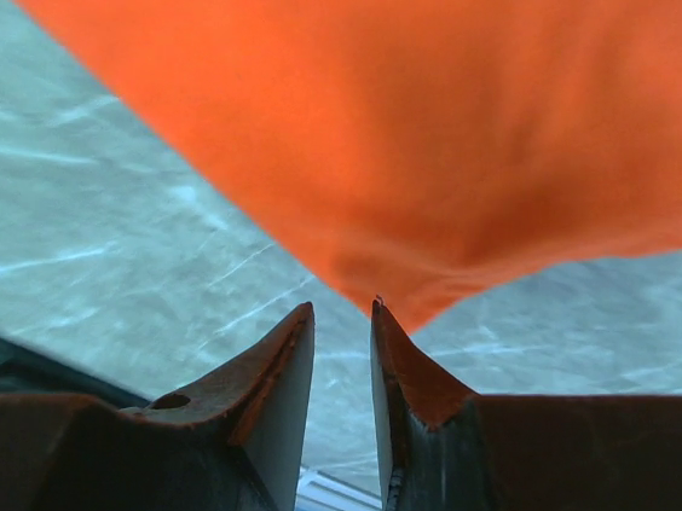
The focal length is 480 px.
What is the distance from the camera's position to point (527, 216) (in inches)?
6.16

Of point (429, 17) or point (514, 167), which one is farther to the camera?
point (514, 167)

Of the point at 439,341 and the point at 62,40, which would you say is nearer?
the point at 62,40

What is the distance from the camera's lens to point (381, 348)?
0.346 ft

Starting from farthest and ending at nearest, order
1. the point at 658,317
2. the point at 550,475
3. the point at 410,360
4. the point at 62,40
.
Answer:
the point at 658,317 → the point at 62,40 → the point at 410,360 → the point at 550,475

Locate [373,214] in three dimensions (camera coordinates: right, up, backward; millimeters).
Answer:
(11, 14, -157)

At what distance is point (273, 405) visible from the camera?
3.54 inches

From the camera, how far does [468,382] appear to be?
24.4cm

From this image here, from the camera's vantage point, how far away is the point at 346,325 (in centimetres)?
20.6

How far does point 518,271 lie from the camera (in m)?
0.175

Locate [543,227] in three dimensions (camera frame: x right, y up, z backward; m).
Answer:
(0.069, 0.009, -0.159)

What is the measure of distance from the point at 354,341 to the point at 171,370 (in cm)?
9.4

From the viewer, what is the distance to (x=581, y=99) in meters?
0.126

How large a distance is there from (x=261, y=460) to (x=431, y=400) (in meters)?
0.030

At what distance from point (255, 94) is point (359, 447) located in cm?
25.1

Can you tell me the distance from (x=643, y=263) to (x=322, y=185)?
12.6 cm

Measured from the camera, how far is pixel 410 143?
5.42 inches

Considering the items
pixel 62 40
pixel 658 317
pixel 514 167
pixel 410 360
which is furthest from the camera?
pixel 658 317

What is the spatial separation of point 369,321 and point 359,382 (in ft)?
0.180

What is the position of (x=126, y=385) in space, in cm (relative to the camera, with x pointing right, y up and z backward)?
(-11.2, -6.8, -25.0)

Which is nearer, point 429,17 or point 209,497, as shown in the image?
point 209,497

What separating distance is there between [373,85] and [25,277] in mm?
152

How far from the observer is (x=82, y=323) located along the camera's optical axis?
207 mm
